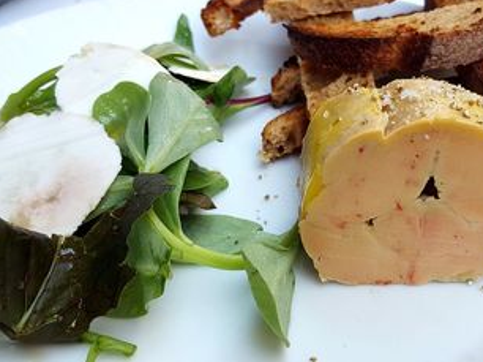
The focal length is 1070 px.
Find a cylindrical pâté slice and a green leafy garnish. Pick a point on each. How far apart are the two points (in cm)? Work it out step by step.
Cylindrical pâté slice: at (411, 185), depth ≈ 28.4 cm
Green leafy garnish: at (273, 277), depth ≈ 27.0 cm
Gap across the image ≈ 4.2 cm
Depth gap = 28.4 - 27.0 = 1.4 cm
Total distance = √(gap across the image² + depth gap²) = √(4.2² + 1.4²) = 4.4 cm
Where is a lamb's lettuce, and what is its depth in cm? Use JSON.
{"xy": [29, 98], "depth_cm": 33.5}
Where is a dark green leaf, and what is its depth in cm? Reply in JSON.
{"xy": [60, 272], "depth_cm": 25.5}
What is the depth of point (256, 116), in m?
0.361
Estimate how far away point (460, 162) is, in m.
0.281
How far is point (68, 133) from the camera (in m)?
0.299
